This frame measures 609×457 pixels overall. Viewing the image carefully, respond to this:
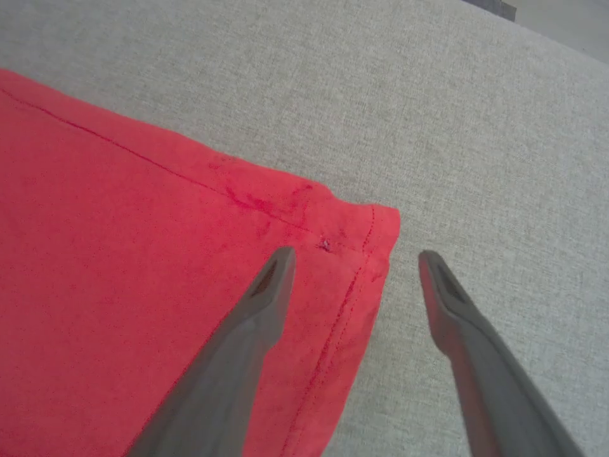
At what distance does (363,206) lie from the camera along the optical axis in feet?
0.509

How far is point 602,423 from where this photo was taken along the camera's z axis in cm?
14.0

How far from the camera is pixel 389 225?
0.502 feet

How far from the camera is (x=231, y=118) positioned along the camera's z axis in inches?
6.47

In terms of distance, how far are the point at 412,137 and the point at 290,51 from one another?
0.083m

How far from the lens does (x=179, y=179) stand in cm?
15.5

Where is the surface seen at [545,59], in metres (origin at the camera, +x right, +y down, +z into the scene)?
(0.159, -0.113, 0.184)

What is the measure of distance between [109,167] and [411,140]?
0.487 ft

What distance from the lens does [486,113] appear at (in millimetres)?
172

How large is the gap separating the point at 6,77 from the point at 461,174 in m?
0.235

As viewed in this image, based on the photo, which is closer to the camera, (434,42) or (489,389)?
(489,389)

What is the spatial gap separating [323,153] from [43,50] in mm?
150

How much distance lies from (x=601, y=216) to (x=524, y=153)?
2.33 inches

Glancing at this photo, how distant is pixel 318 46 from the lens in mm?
175

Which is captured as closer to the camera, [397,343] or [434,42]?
[397,343]

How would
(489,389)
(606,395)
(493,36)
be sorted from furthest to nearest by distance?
1. (493,36)
2. (606,395)
3. (489,389)

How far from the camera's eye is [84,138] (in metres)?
0.153

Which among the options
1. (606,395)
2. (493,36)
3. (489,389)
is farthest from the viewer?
(493,36)

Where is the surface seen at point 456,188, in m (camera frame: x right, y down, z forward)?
(0.083, -0.022, 0.162)

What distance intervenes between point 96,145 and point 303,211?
100 millimetres

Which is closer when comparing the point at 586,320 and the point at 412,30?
the point at 586,320

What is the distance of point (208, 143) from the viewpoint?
0.528ft

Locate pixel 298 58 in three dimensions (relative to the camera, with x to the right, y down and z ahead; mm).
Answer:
(-3, -95, 173)
